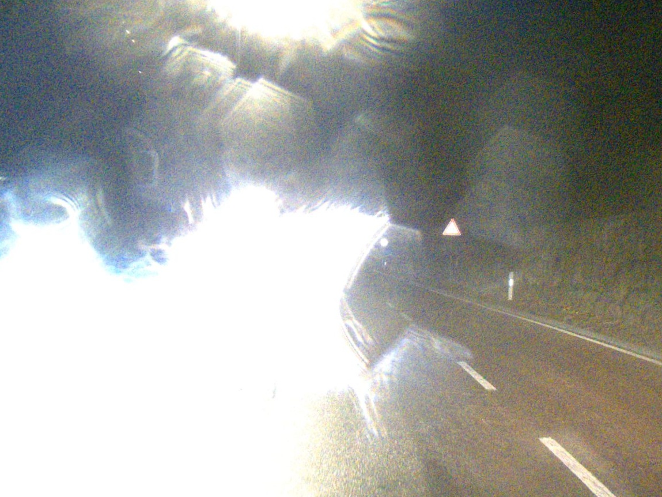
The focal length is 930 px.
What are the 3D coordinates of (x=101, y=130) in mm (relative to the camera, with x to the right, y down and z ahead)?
(-4165, -2047, 17245)

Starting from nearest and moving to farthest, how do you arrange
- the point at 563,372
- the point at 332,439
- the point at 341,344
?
the point at 332,439
the point at 563,372
the point at 341,344

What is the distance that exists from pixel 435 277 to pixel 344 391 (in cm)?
3313

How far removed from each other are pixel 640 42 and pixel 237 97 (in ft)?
47.6

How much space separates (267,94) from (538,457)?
18925mm

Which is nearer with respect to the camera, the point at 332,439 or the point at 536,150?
the point at 332,439

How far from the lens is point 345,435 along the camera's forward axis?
815 centimetres

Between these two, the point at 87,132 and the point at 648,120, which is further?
the point at 648,120

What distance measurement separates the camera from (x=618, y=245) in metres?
20.8

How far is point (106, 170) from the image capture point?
17406mm

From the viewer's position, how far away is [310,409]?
951cm

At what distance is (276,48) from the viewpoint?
988 inches

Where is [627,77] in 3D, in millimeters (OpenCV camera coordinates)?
(9911, -5451, 30448)

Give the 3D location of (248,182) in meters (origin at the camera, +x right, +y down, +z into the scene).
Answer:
(-2.22, -1.70, 25.40)

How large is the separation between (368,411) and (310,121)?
1688 cm

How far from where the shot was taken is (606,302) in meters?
21.1

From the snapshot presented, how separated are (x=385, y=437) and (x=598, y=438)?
6.10ft

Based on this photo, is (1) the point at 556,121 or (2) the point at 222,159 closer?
(2) the point at 222,159

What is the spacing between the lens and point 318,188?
83.6 feet

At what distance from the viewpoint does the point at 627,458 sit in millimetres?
7474

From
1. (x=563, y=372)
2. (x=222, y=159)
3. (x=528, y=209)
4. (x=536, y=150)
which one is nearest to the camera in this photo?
(x=563, y=372)

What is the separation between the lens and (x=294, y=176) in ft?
83.9

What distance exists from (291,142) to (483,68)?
131 ft
